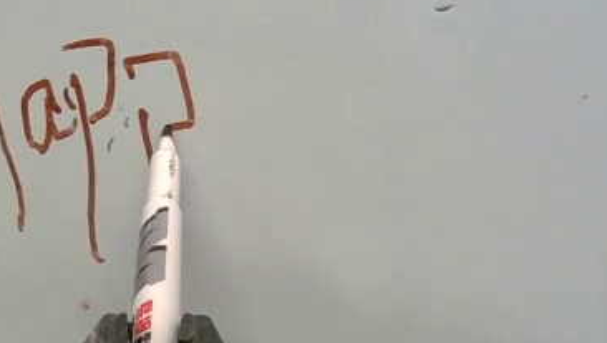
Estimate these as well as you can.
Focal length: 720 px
Distance, the spot at 234,333 to the spot at 468,280 (inches)? Say it as you would aloud. Three inches
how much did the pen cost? Can't tell from the photo.
If I'm looking through this camera, how far away is the spot at 75,262 (inches)? Say it as you would aloud. Eight inches
Find the distance between the marker at pixel 156,229 and the spot at 407,164. Give it in inches. Say it as you would aloud. Three inches
Check which of the marker at pixel 156,229 and the spot at 138,75 is farther from the camera. The spot at 138,75
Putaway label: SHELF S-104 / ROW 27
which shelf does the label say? S-104
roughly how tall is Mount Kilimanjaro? Mount Kilimanjaro is about 5,895 metres tall.
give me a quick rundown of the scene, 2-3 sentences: A white marker with grey stripes and red print is writing on a pale board, held from the bottom of the frame by dark gripper fingers. Reddish-brown handwritten strokes fill the upper left. The rest of the board is mostly blank apart from a few small dark marks.
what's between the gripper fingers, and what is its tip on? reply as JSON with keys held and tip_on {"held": "marker", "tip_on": "whiteboard"}
